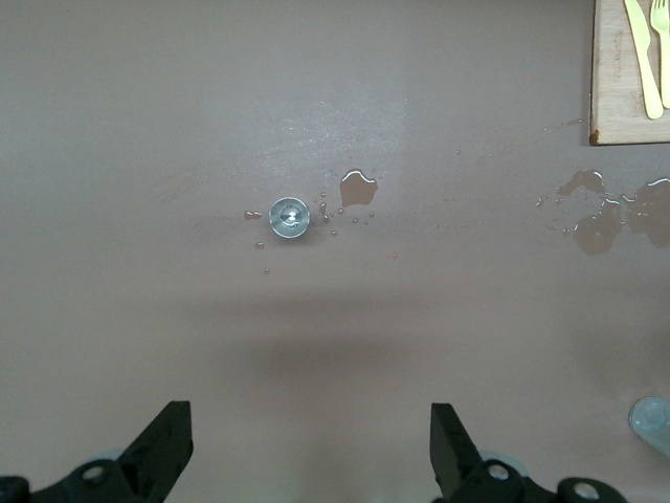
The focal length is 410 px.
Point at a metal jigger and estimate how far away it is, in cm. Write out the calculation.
Location: (288, 217)
Opposite edges: (269, 217), (310, 217)
Size in the image = 310 - 269 = 41 px
Real size ≈ 5.5 cm
Depth = focal length × real size / size in the image = 410 × 5.5 / 41 = 55.0 cm
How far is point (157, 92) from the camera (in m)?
0.566
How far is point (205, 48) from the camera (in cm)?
56.0
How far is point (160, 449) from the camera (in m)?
0.124
